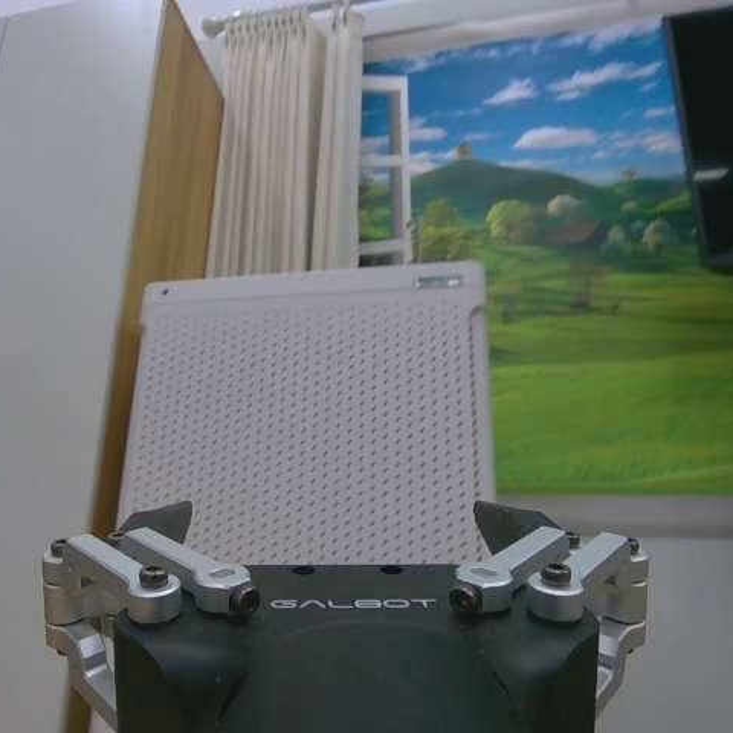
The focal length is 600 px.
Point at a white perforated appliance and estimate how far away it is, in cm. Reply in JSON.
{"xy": [312, 408], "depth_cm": 89.2}
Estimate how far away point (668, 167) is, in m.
1.423
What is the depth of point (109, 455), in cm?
100.2
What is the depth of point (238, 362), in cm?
94.3
